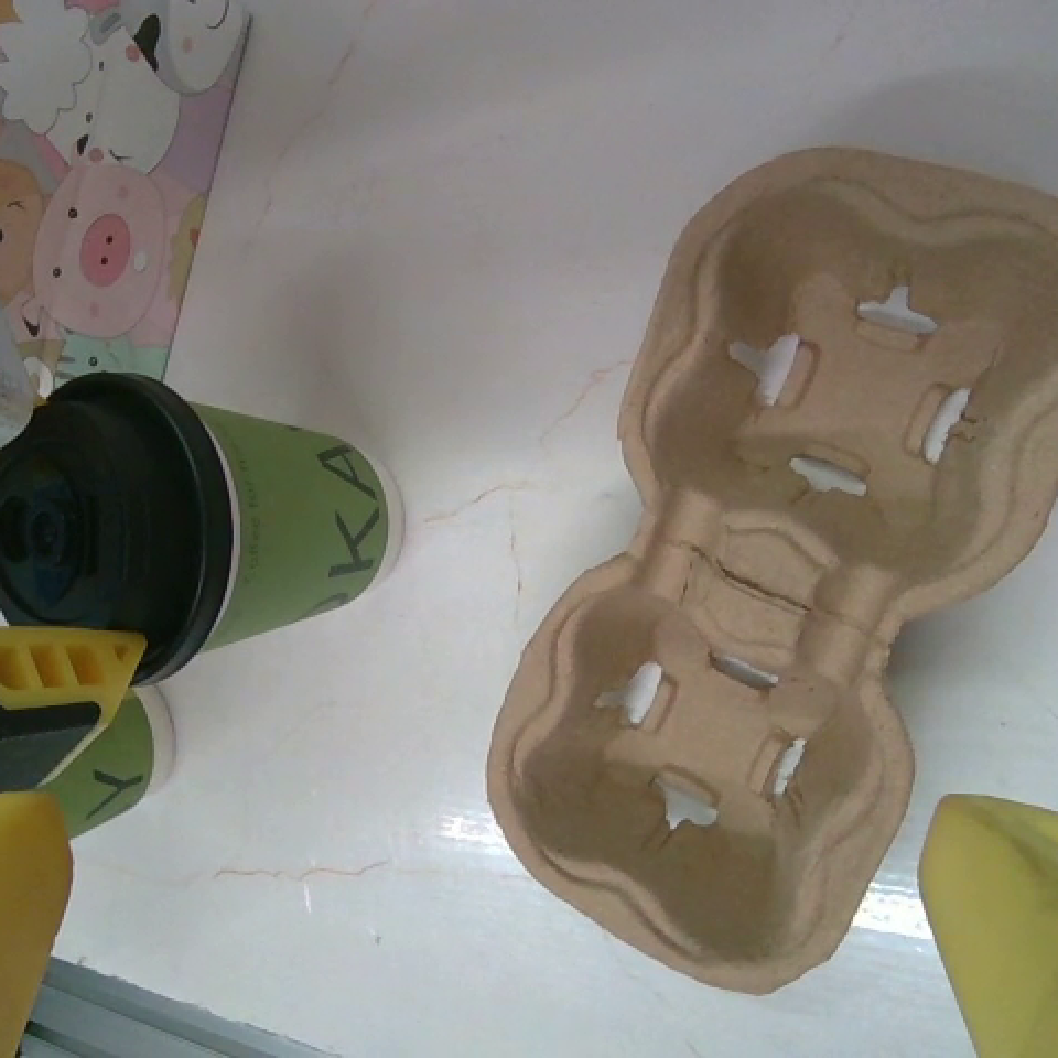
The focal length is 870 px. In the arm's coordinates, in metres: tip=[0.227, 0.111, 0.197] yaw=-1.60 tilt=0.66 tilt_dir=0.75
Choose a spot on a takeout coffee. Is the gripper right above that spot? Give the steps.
Takeout coffee: pixel (256, 552)
Going straight down, the gripper lands at: (761, 654)
Error right in the image ≈ -0.130 m
Error up in the image ≈ 0.024 m
Image right, in the arm's axes = (cos(yaw), sin(yaw)) = (cos(-1.60), sin(-1.60)) = (-0.029, -1.000)
Image up, in the arm's axes = (-sin(yaw), cos(yaw)) = (1.000, -0.029)
Move = error right × image right + error up × image up = -0.130 × (-0.029, -1.000) + 0.024 × (1.000, -0.029) = (0.028, 0.129) m
Goal = tip + move = (0.227, 0.111) + (0.028, 0.129) = (0.255, 0.240) m
Length of the move = √(0.028² + 0.129²) = 0.132 m
Lined up (within 0.02 m)? 0.132 ≥ 0.02, so no
